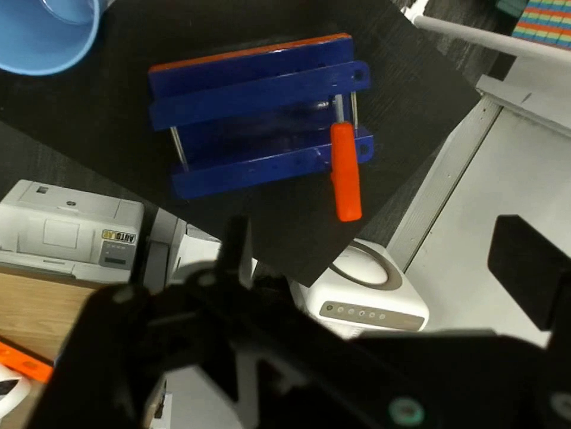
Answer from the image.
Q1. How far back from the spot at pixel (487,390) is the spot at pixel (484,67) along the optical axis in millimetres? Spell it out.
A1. One thousand six hundred one millimetres

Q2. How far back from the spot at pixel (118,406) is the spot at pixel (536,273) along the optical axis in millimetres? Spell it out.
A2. Fifty-four millimetres

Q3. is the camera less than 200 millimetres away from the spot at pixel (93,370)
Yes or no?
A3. Yes

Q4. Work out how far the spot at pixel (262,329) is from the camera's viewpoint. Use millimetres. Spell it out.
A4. Eighty-seven millimetres

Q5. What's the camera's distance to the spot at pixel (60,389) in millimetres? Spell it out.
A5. Seventy-nine millimetres

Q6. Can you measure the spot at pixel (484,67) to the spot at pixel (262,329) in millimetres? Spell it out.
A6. One thousand eight hundred seventy-one millimetres

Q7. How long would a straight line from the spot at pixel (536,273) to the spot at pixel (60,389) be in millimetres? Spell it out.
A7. One hundred twenty-seven millimetres

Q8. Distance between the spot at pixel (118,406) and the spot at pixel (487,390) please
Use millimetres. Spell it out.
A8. Sixty-five millimetres

